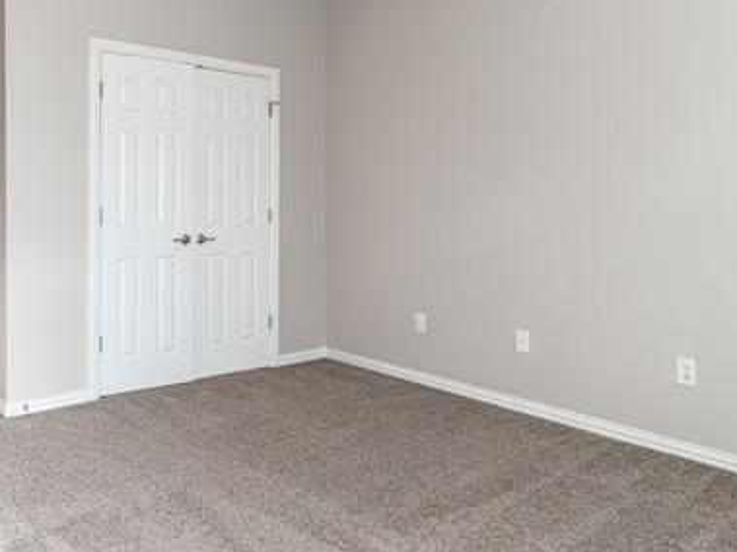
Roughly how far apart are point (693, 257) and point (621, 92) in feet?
2.72

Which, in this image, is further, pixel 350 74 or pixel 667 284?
pixel 350 74

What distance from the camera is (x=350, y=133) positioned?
4.59m

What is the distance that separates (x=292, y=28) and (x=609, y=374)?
2982 millimetres

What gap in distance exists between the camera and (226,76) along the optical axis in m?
4.18

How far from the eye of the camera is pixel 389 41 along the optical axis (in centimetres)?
426

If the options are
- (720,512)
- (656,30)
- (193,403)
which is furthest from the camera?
(193,403)

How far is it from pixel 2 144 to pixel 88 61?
666 mm

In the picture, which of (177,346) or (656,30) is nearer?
(656,30)

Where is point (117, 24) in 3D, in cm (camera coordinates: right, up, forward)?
(-145, 146, 363)

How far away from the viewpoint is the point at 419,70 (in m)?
4.11

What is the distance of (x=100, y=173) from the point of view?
3648 mm

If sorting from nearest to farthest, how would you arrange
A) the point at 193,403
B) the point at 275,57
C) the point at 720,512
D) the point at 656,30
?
the point at 720,512 → the point at 656,30 → the point at 193,403 → the point at 275,57

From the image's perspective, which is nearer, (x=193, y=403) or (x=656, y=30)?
(x=656, y=30)

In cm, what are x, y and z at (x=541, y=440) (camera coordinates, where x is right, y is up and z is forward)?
(80, -76, 333)

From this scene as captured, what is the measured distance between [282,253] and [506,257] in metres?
1.60

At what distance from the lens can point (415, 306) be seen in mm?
4282

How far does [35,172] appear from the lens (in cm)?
340

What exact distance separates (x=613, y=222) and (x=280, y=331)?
231 cm

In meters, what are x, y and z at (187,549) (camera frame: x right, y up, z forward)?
(-0.58, -0.86, 2.15)

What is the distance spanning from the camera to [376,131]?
4.42m

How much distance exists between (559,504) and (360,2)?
10.9 feet

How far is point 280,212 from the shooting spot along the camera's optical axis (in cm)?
458
